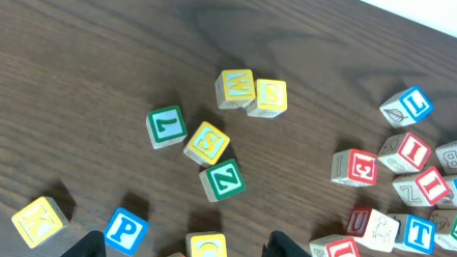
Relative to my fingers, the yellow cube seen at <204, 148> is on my right.
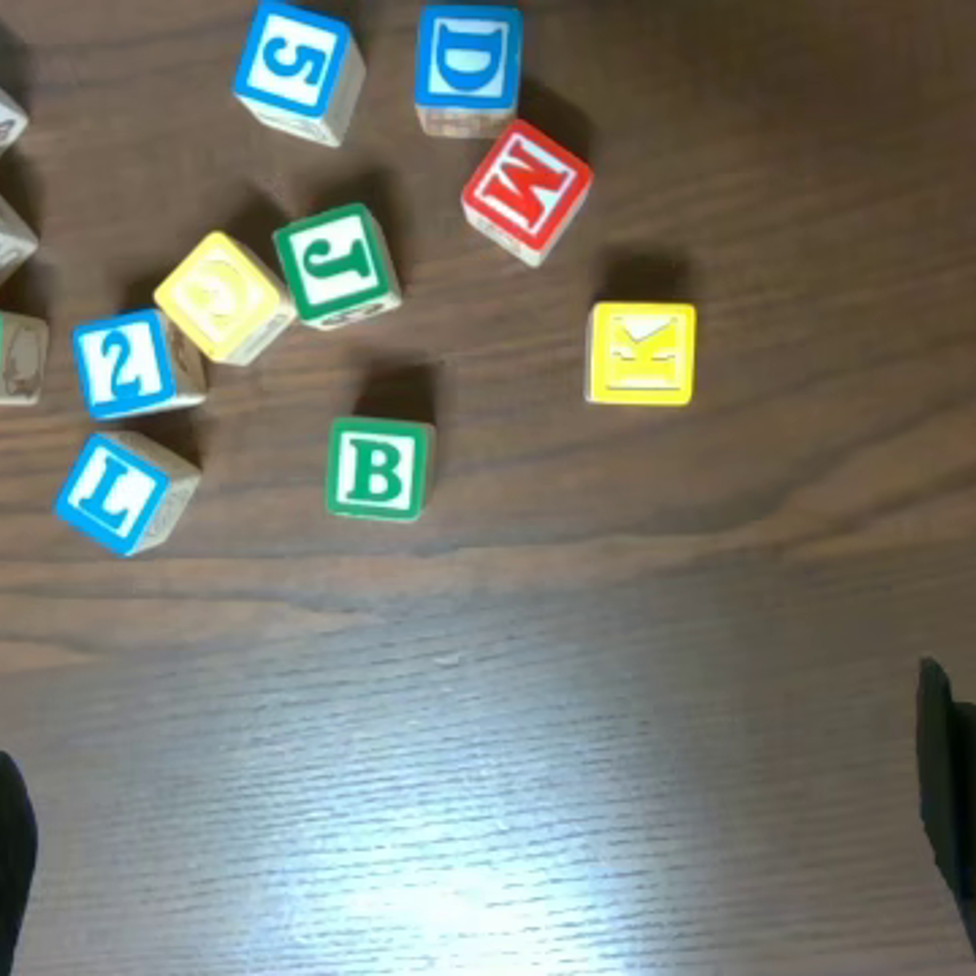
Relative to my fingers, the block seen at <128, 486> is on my left.
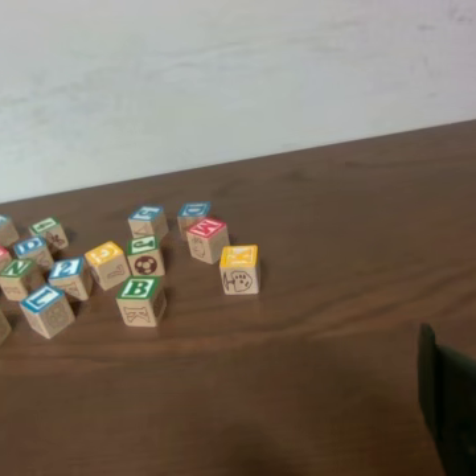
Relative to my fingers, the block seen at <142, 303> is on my left.
